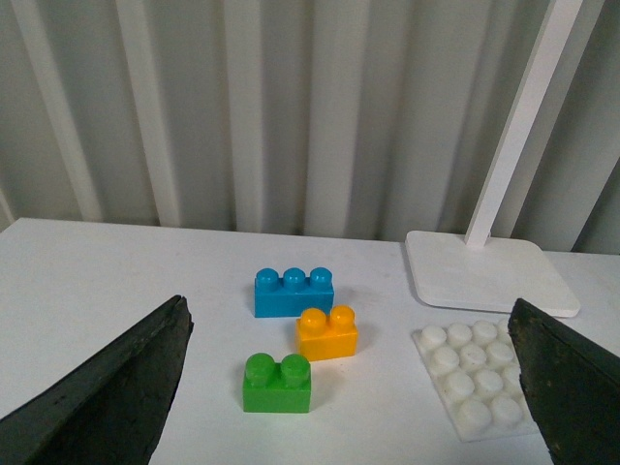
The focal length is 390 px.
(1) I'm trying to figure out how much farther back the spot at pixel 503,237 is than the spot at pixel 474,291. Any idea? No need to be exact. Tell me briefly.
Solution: 14 centimetres behind.
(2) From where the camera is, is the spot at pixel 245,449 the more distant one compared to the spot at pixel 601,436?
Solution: yes
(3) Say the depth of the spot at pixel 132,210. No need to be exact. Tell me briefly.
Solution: I'd say 72 centimetres.
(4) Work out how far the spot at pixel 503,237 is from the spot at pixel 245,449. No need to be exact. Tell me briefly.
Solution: Approximately 55 centimetres.
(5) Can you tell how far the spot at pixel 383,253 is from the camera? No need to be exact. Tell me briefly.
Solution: That's 63 centimetres.
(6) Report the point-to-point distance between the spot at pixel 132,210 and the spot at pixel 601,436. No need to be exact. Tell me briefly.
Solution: They're about 76 centimetres apart.
